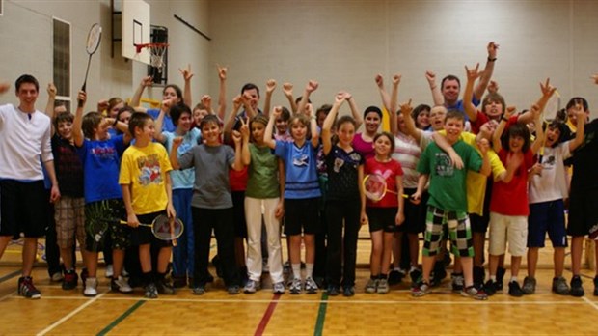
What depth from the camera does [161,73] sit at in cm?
1298

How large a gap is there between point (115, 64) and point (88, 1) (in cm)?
131

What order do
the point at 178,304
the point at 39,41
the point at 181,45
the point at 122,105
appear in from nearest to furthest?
1. the point at 178,304
2. the point at 122,105
3. the point at 39,41
4. the point at 181,45

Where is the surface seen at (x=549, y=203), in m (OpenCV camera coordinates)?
(2.53, 0.36, 6.00)

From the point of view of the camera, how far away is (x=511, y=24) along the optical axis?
15945 millimetres

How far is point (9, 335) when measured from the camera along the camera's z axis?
15.5 feet

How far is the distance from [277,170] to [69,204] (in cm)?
216

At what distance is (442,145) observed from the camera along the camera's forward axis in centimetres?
580

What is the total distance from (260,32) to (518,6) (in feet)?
22.9

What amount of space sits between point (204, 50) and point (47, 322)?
12.1 metres

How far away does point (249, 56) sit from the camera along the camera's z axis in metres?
16.5

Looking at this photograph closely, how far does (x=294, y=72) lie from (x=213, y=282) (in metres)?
10.6

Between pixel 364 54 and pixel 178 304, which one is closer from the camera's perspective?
pixel 178 304

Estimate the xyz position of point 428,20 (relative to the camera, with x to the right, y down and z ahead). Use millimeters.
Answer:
(3529, -4002, 16141)

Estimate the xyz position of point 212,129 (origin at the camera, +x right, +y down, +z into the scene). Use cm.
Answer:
(-87, -39, 600)

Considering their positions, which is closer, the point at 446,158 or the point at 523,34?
the point at 446,158

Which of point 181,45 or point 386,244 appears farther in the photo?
point 181,45

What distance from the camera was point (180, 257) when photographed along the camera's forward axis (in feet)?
20.6

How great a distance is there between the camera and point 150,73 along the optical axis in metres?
12.8

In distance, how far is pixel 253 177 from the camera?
6.09 meters

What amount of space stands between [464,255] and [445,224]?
0.35 meters

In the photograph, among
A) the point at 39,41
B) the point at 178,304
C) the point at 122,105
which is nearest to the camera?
the point at 178,304

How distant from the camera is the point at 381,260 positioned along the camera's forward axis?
6180 millimetres
